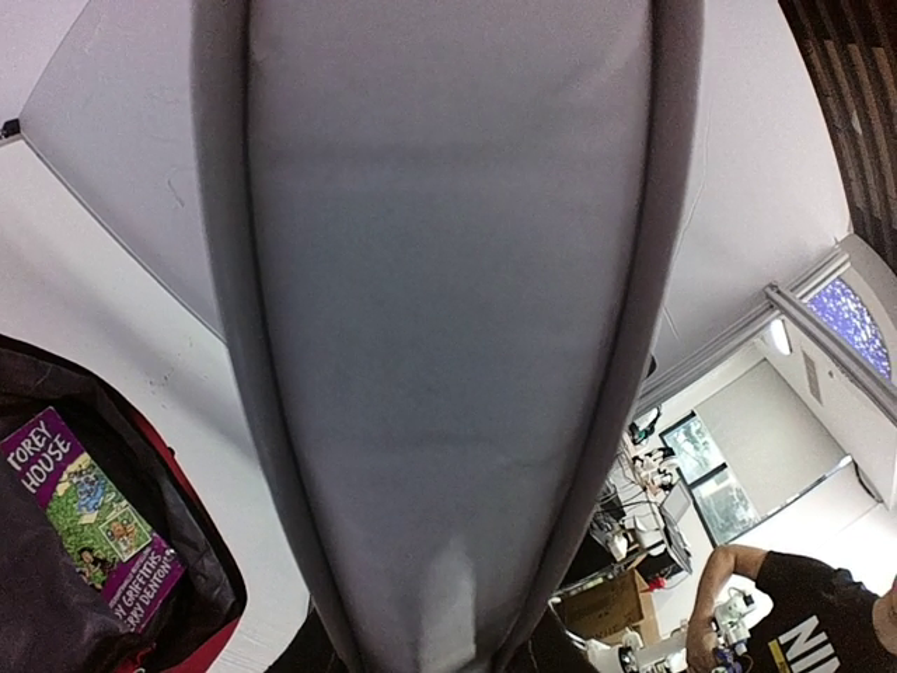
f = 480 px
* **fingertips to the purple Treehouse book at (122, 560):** 0.389 m
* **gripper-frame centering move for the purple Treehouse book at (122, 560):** 0.276 m left, 0.235 m down
